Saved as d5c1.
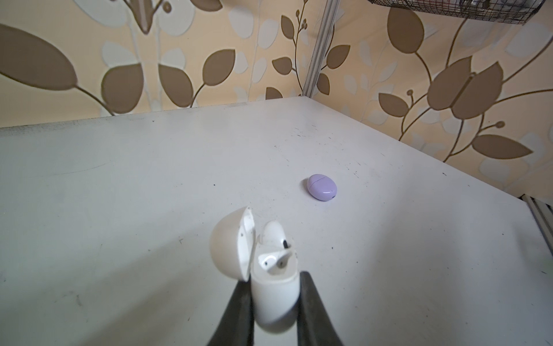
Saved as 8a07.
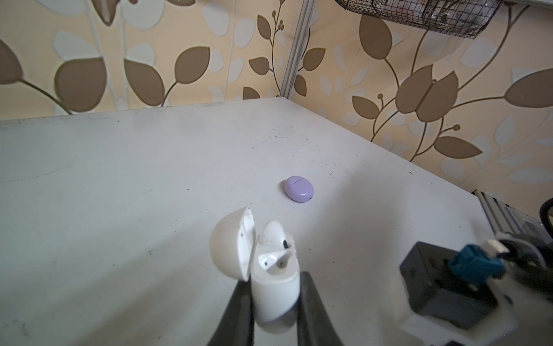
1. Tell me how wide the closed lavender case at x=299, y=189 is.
0.048 meters
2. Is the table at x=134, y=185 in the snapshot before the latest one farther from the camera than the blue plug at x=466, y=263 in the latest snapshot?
yes
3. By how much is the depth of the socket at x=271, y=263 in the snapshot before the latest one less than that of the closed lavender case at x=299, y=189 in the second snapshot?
0.227 meters
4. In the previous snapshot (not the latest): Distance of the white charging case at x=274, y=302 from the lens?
0.073 meters
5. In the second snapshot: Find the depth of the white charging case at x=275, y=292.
0.073 meters
